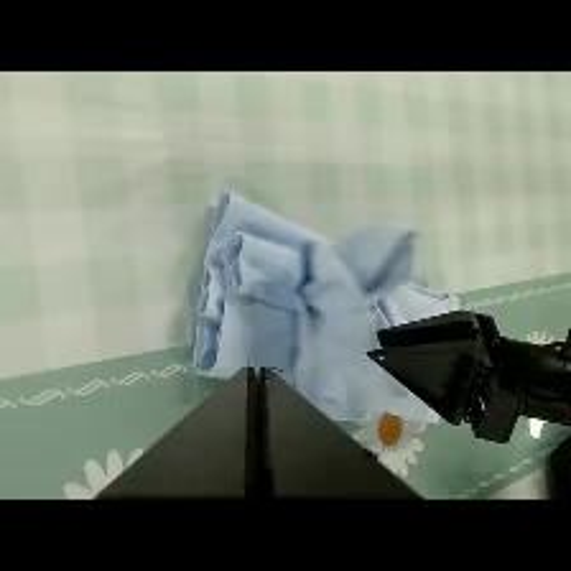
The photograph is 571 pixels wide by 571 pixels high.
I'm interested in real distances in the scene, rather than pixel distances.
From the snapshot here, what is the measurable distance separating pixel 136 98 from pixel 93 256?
0.131 metres

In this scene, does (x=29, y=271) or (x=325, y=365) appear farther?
(x=325, y=365)

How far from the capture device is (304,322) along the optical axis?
1.858 feet

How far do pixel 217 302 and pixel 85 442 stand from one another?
15.6cm

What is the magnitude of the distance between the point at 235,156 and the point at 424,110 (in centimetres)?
27.3

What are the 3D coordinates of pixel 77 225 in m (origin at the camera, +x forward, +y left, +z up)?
(0.452, 0.139, 0.052)

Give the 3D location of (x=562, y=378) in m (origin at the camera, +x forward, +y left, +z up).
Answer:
(0.414, -0.200, -0.056)

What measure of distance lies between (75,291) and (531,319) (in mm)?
621

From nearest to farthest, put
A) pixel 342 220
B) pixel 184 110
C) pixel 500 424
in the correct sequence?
pixel 500 424
pixel 184 110
pixel 342 220

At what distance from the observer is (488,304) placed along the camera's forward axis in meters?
0.763

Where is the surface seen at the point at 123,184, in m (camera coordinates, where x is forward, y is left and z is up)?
(0.474, 0.110, 0.086)

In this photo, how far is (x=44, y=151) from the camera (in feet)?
1.435

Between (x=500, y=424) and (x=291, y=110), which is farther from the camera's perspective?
(x=291, y=110)

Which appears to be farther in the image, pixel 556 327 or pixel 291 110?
pixel 556 327

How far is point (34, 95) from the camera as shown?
1.424 feet

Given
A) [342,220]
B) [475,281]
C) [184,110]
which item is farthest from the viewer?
[475,281]

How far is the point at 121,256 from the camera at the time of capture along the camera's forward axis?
0.473 m

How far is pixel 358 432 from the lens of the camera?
62.5 centimetres

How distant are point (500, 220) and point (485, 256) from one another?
0.058m

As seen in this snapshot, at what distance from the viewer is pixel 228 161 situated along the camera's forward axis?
0.533 meters

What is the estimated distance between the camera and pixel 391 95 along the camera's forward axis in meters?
0.661

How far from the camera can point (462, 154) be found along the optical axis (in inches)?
28.99

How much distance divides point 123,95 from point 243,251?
6.30 inches
